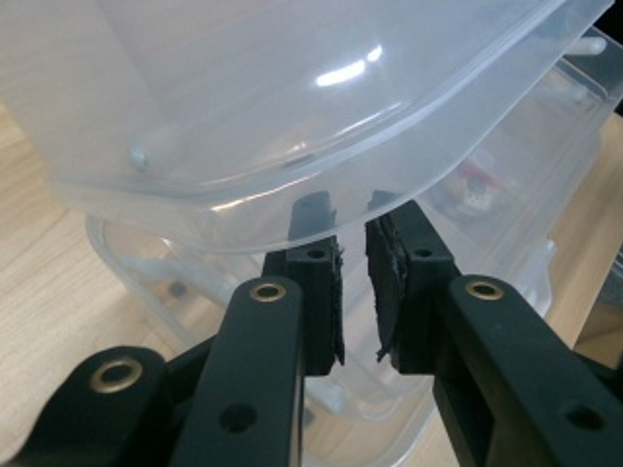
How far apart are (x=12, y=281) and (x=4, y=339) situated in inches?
1.53

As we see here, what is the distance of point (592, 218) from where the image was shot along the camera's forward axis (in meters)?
0.411

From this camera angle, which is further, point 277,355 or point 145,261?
point 145,261

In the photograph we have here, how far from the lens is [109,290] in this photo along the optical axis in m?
0.286

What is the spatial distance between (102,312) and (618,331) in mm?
415

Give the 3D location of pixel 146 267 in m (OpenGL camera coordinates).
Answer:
(-0.115, -0.024, -0.298)

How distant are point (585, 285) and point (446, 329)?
368 millimetres

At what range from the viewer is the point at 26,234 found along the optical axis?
29.4 centimetres

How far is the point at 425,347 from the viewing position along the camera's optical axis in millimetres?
84

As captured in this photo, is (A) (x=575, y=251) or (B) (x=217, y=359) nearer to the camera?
(B) (x=217, y=359)

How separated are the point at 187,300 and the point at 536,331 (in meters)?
0.260

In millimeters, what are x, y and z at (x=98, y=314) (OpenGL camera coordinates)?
(-139, -53, -277)

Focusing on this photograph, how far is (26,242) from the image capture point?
0.956ft

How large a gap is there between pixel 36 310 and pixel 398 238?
0.270 meters

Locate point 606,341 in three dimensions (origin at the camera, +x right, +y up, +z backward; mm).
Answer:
(249, -91, -349)

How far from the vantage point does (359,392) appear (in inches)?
11.17

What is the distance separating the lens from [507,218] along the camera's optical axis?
0.385 meters

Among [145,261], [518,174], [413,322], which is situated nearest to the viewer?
[413,322]

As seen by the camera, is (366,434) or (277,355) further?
(366,434)

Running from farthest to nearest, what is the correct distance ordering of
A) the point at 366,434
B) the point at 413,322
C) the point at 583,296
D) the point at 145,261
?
1. the point at 583,296
2. the point at 145,261
3. the point at 366,434
4. the point at 413,322

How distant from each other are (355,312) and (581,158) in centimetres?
32.1

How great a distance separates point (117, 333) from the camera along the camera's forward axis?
274 millimetres

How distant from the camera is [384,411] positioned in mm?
281
